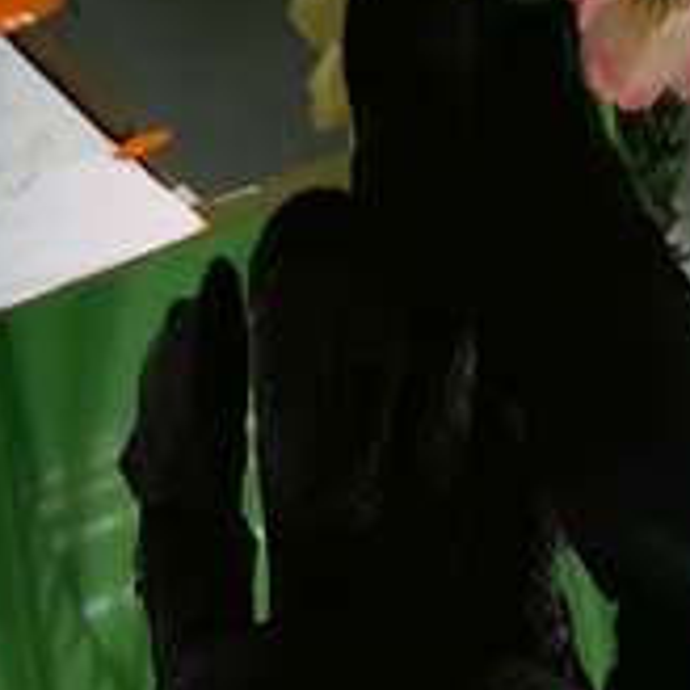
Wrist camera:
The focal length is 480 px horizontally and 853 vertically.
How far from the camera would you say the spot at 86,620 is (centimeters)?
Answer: The spot at 86,620 sits about 124.4 centimeters away.
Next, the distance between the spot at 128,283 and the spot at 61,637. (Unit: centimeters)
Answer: About 54.9 centimeters.
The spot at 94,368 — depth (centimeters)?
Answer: Roughly 123.4 centimeters from the viewpoint.
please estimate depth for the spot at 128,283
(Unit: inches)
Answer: It's 49.0 inches away.
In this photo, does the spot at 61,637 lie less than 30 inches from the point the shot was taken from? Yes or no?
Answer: No.
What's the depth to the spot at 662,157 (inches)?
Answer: That's 90.2 inches.
